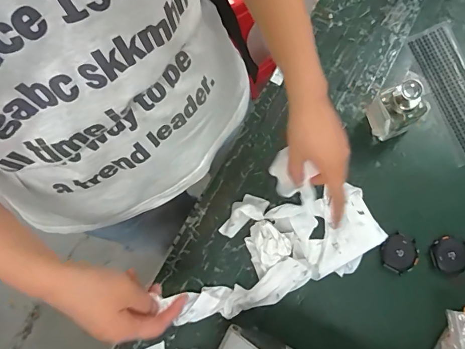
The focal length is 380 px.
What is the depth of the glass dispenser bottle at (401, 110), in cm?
52.4
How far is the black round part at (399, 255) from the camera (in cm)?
52.3
